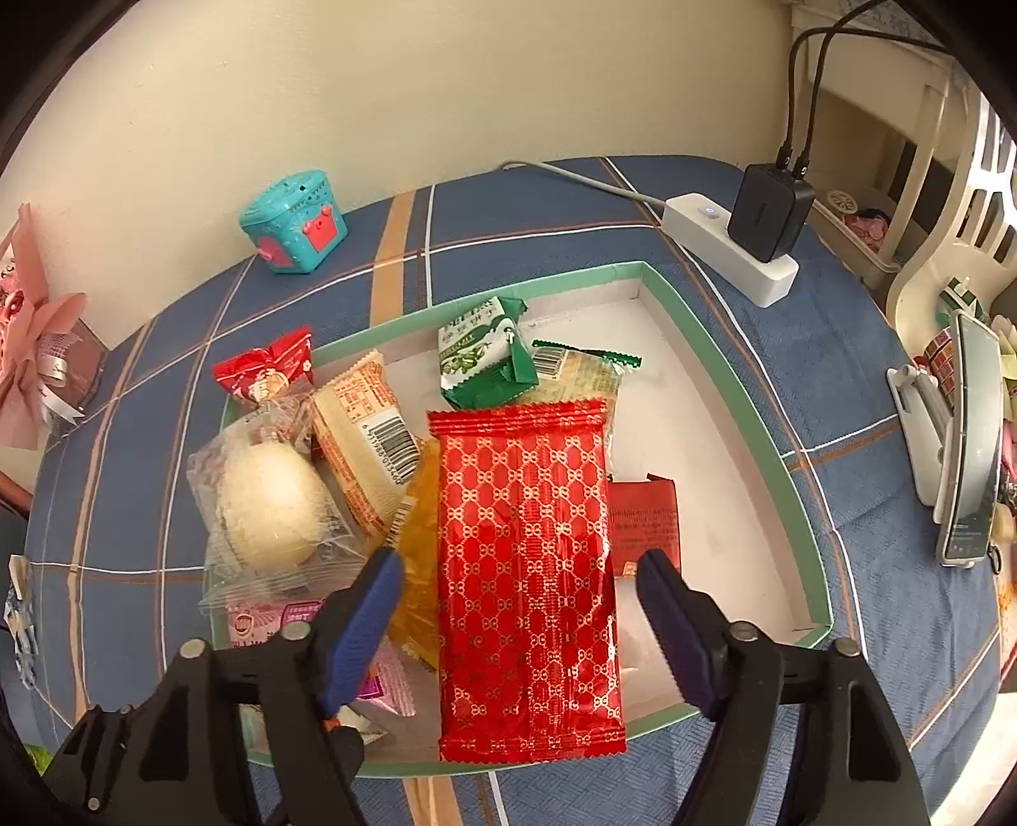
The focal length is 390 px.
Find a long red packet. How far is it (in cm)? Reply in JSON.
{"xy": [528, 560], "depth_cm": 11.2}
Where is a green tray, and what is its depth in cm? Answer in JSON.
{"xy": [731, 382], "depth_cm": 17.6}
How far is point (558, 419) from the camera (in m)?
0.12
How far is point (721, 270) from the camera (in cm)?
24.5
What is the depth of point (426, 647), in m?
0.13
